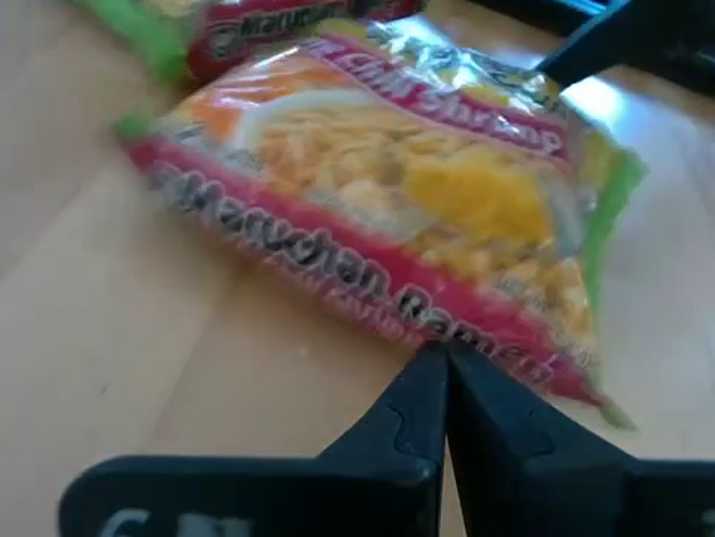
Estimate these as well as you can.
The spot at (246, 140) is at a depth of 12.3 cm.
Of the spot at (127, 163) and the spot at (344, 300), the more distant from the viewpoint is the spot at (127, 163).
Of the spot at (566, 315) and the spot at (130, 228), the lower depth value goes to the spot at (566, 315).
